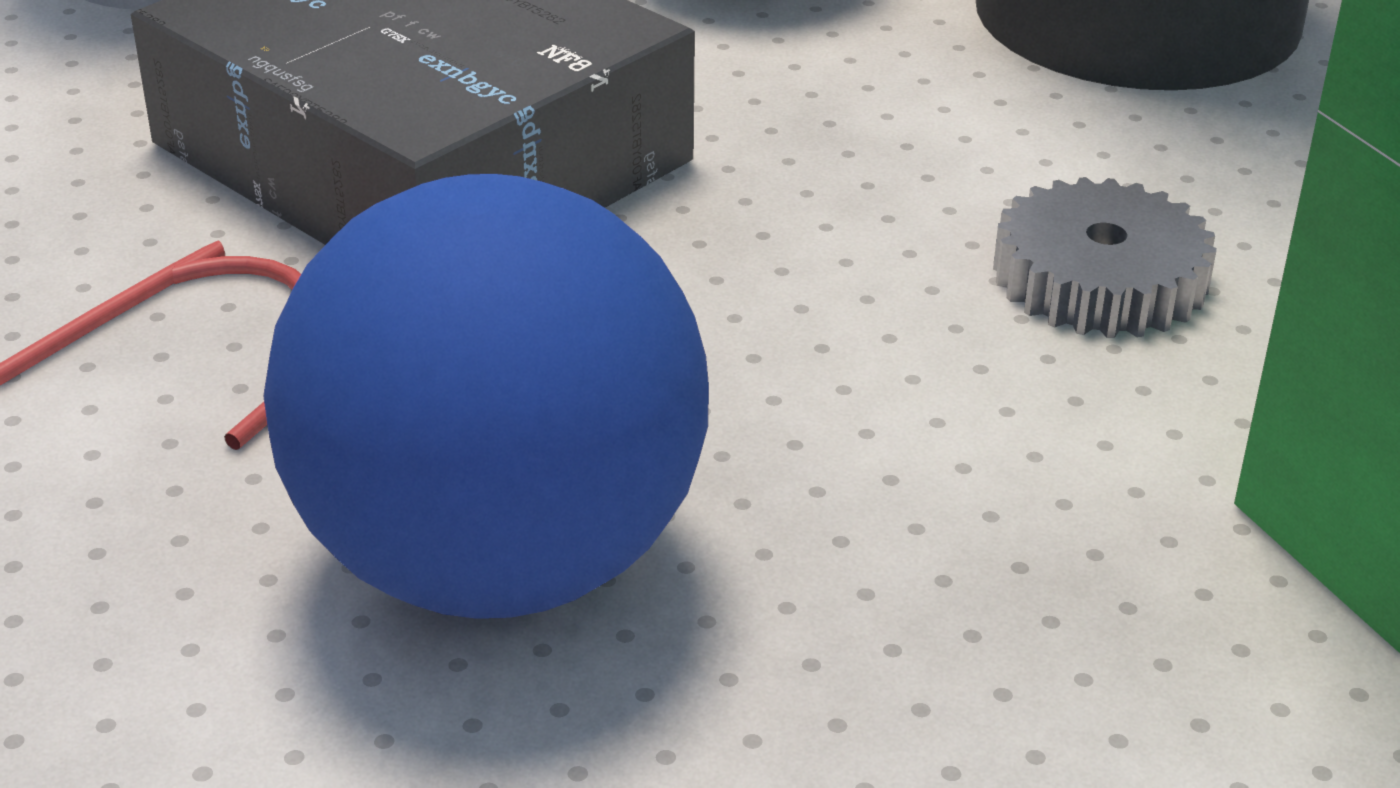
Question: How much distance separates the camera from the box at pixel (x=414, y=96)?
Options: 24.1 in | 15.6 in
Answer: 15.6 in

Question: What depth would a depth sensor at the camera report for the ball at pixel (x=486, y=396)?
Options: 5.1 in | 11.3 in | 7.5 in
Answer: 11.3 in

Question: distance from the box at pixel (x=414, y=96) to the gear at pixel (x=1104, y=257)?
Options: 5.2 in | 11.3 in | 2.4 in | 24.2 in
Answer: 5.2 in

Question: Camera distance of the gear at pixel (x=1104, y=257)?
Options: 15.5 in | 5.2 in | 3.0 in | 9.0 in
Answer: 15.5 in

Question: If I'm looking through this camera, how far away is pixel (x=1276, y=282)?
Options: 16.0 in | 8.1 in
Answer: 16.0 in

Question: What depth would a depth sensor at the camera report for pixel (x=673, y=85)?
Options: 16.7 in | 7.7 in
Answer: 16.7 in

